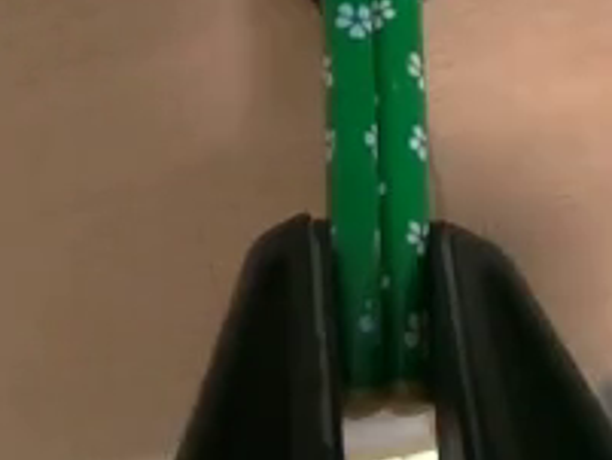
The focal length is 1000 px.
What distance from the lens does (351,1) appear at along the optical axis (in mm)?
157

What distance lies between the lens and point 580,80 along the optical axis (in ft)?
0.611

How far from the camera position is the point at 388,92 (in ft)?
0.499

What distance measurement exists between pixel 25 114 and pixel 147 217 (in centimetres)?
3.3

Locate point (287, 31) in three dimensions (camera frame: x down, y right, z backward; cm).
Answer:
(-3.8, -0.4, -19.6)

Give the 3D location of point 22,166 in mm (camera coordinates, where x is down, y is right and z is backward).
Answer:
(-12, -54, -192)

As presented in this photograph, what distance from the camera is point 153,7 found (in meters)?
0.198

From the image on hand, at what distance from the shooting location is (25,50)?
198mm

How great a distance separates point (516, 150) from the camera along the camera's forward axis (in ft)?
0.604

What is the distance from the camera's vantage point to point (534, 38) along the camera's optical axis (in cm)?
18.9

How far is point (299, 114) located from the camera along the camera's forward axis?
0.192 m

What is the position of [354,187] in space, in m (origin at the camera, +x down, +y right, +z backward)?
(-0.006, 0.007, -0.148)

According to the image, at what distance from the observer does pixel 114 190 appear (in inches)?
7.45
